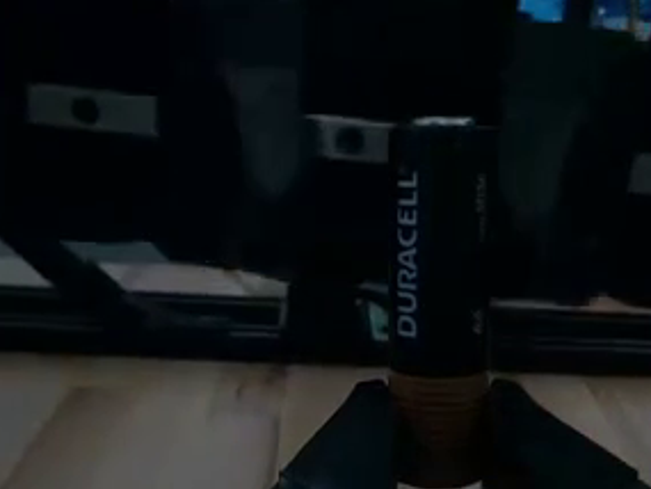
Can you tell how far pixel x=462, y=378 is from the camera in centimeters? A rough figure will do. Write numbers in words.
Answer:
Ten centimetres.
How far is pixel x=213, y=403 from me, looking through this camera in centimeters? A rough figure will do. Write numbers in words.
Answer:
Forty-six centimetres.
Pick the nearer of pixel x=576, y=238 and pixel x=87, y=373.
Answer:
Pixel x=576, y=238.
